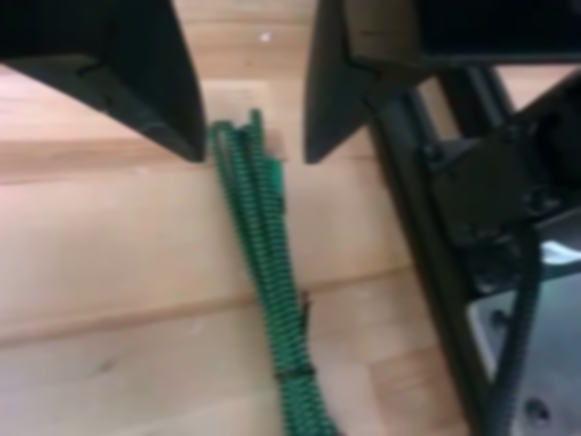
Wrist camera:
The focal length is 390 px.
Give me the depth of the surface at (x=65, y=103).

It's about 14.7 cm away.

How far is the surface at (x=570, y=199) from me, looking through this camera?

Approximately 10.8 cm.

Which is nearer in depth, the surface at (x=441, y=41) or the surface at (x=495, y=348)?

I'd say the surface at (x=441, y=41).

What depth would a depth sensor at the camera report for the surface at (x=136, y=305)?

Approximately 12.7 cm.

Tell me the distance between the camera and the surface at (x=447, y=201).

I'd say 15.0 cm.

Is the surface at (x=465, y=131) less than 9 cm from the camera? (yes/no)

No.

